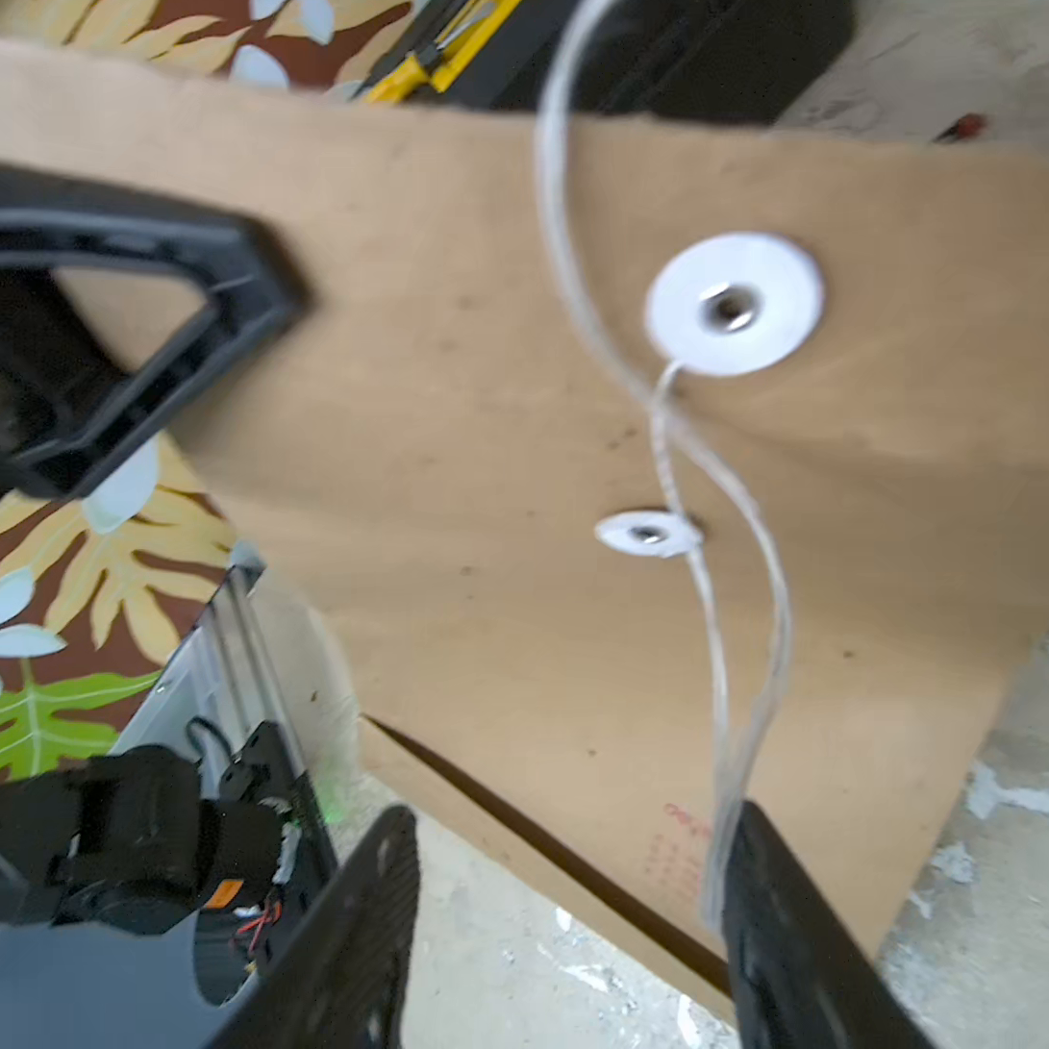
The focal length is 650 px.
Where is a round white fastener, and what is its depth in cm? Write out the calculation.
Location: (736, 297)
Edge pixels: (646, 304), (822, 304)
Apparent size = 822 - 646 = 176 px
Actual size ≈ 2.3 cm
Distance = focal length · actual size / apparent size = 650 · 2.3 / 176 = 8.5 cm
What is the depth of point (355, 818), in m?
0.459
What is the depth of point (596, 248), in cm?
8.7
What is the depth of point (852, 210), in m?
0.078
